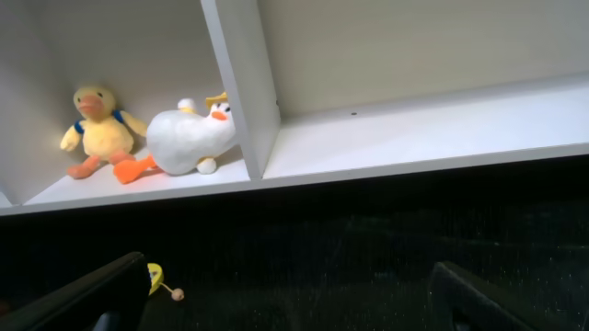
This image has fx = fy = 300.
### Is it left or right that the white goose plush located at column 190, row 138 needs to move in order to be horizontally centred in the image?
[A] right
[B] left
[A] right

### Gripper needs to line up with the yellow duck plush located at column 107, row 141. Right or left?
[A] left
[B] right
[A] left

